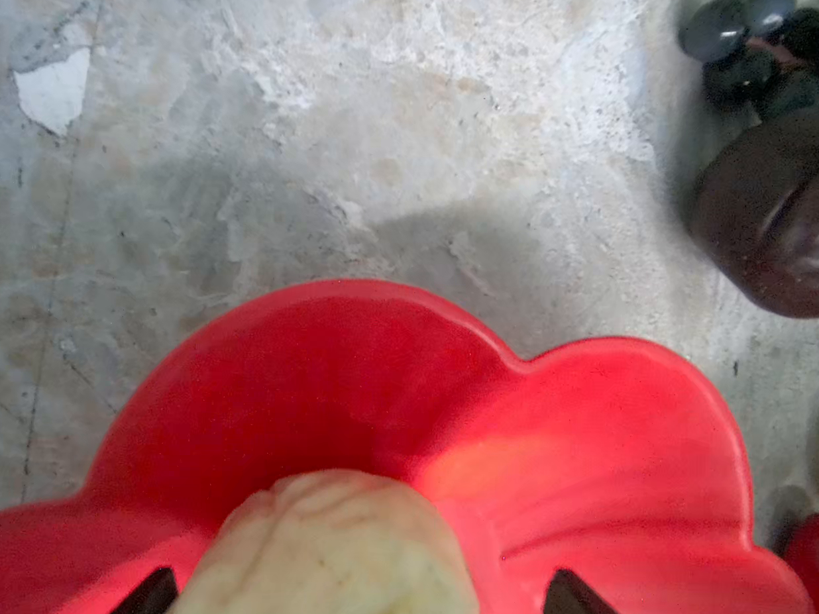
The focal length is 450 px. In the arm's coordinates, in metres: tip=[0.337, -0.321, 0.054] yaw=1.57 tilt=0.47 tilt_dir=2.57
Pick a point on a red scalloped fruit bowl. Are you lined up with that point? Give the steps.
Red scalloped fruit bowl: pixel (576, 456)
Where the gripper would land: (357, 592)
Error right in the image ≈ 0.071 m
Error up in the image ≈ 0.014 m
Image right, in the arm's axes = (cos(yaw), sin(yaw)) = (cos(1.57), sin(1.57)) = (0.001, 1.000)
Image up, in the arm's axes = (-sin(yaw), cos(yaw)) = (-1.000, 0.001)
Move = error right · image right + error up · image up = 0.071 · (0.001, 1.000) + 0.014 · (-1.000, 0.001) = (-0.014, 0.071) m
Goal = tip + move = (0.337, -0.321) + (-0.014, 0.071) = (0.323, -0.250) m
Distance to move = √((-0.014)² + 0.071²) = 0.072 m
Lined up (within 0.02 m)? 0.072 ≥ 0.02, so no
